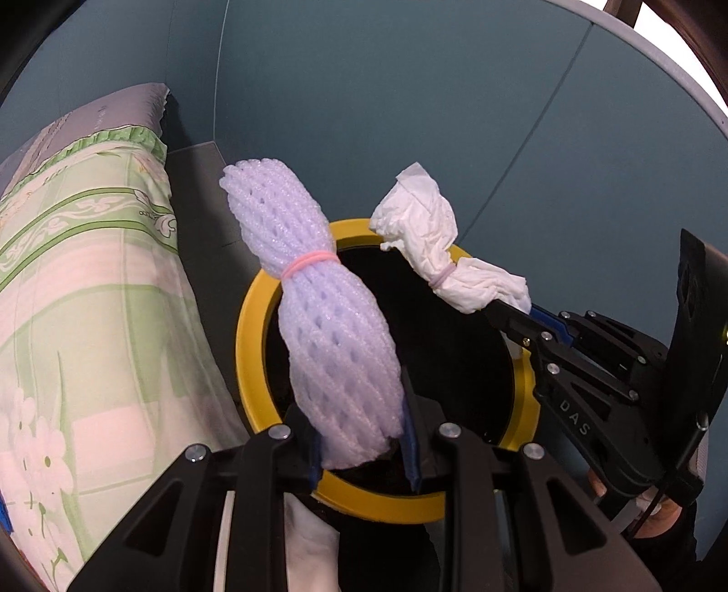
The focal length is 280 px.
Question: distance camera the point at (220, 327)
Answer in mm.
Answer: The camera is 732 millimetres from the point at (220, 327).

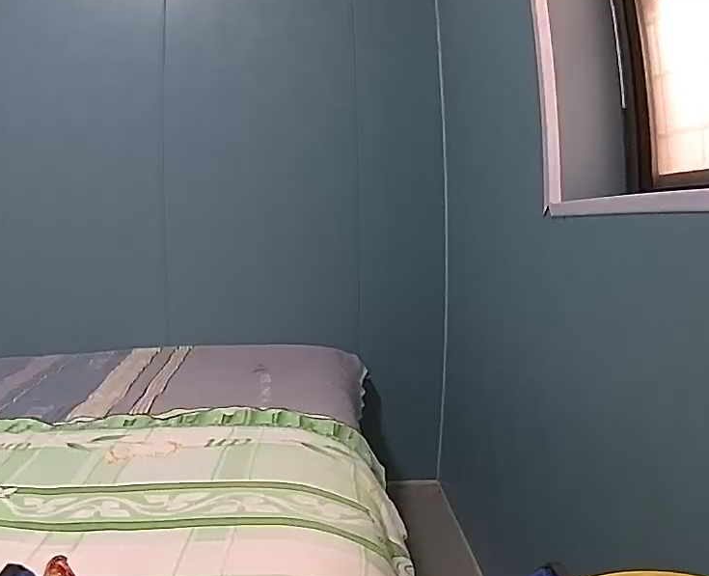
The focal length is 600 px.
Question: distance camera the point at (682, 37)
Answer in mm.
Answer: The camera is 807 millimetres from the point at (682, 37).

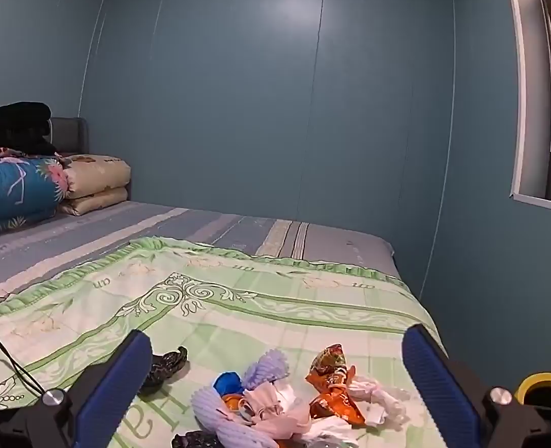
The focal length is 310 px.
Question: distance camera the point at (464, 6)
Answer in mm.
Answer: The camera is 1264 millimetres from the point at (464, 6).

